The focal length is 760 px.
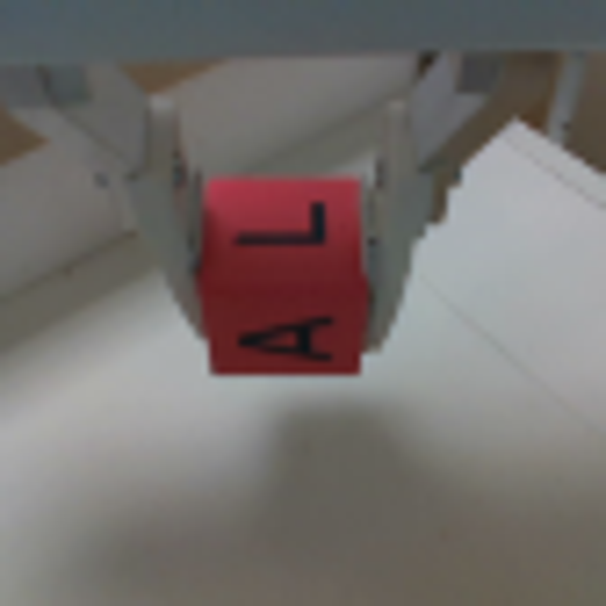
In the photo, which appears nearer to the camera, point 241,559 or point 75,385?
point 241,559

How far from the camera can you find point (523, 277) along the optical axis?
0.268 meters

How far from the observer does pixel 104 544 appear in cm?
21.7

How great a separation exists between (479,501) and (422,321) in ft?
0.218

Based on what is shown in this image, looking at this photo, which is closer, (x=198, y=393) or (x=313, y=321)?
(x=313, y=321)

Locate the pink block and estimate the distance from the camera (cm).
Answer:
[284, 277], 17.0 cm

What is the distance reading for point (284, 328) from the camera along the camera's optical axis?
18.2 cm

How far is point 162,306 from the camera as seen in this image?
272 millimetres

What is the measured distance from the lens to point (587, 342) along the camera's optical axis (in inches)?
9.78

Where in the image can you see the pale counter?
(306, 486)

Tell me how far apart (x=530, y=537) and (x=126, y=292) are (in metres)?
0.160

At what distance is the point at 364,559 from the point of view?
210 millimetres

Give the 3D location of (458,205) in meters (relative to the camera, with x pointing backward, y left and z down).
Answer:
(-0.293, -0.057, -0.038)

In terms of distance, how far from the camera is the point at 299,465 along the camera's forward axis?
22.9 cm

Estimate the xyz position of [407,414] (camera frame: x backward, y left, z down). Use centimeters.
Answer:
(-23.7, -3.0, 3.5)

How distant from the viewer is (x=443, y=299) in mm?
264

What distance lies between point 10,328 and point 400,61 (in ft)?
0.625

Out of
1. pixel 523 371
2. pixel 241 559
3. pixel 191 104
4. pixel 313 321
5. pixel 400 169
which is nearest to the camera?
pixel 400 169

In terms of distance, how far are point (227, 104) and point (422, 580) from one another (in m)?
0.181
